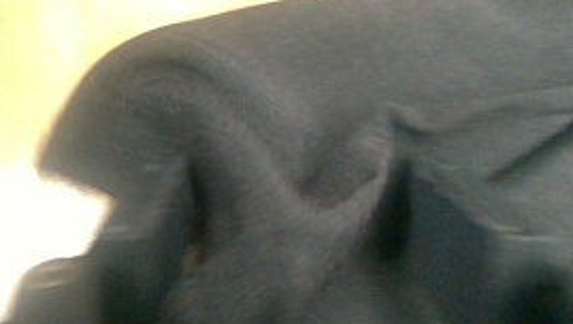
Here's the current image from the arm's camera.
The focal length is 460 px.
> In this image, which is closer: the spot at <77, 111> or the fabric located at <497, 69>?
The spot at <77, 111>.
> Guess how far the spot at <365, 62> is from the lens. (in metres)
0.120 m.
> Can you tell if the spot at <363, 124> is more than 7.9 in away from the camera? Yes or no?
No.
